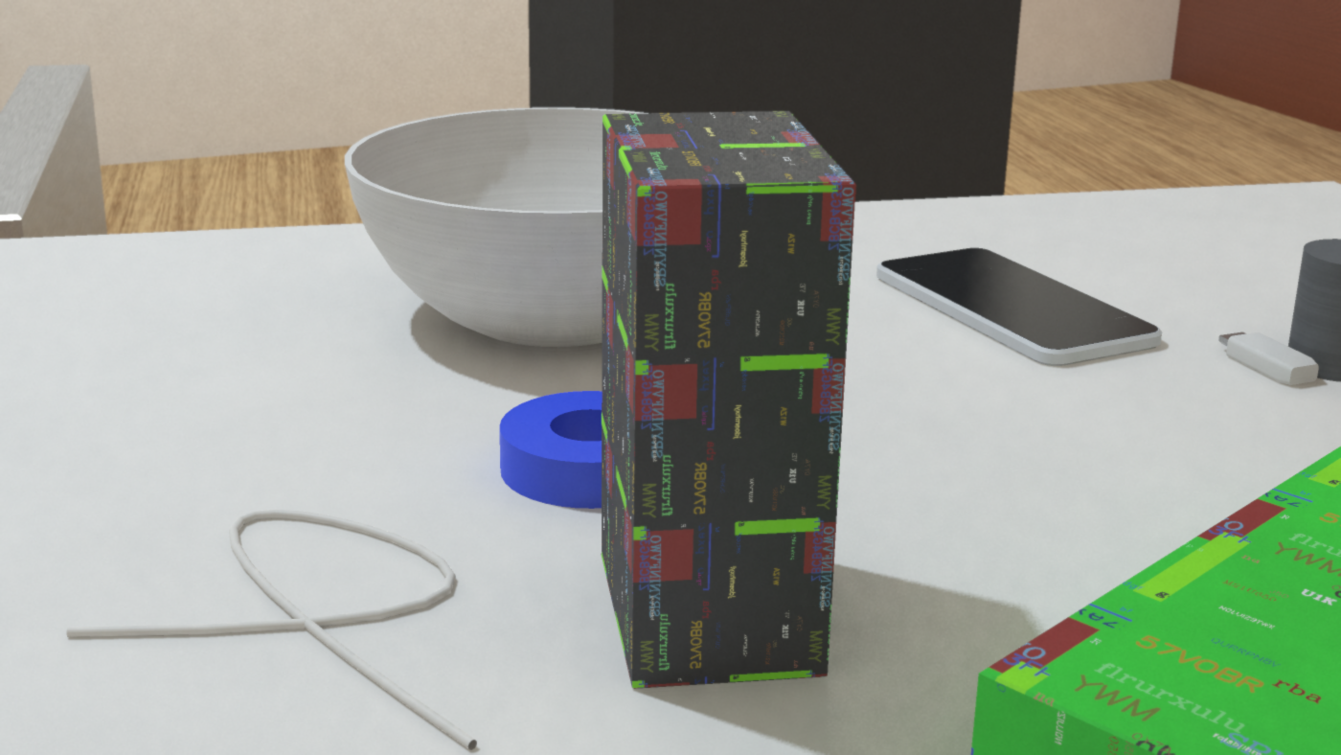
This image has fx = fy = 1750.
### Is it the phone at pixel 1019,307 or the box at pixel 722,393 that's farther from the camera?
the phone

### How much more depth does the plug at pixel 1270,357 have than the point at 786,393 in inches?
approximately 11 inches

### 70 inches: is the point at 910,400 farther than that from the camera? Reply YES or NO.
NO

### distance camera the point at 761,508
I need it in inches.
approximately 21 inches

